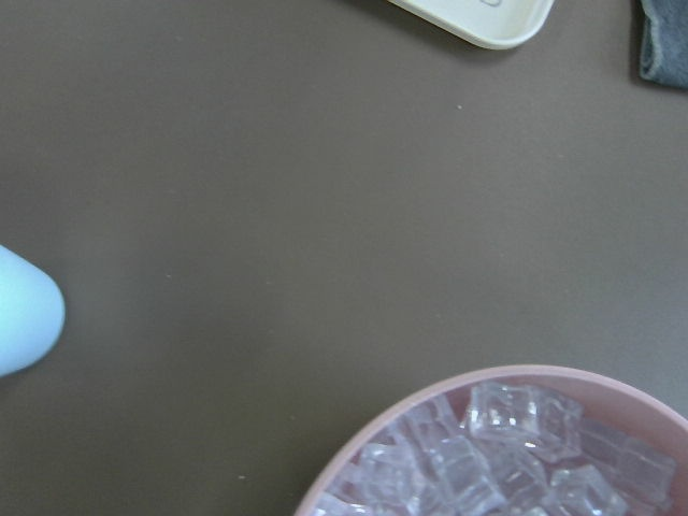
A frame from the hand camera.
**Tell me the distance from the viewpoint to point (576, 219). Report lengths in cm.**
30.7 centimetres

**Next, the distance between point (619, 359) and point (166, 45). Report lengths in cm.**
33.1 centimetres

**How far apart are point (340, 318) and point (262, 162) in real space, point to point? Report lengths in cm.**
10.2 centimetres

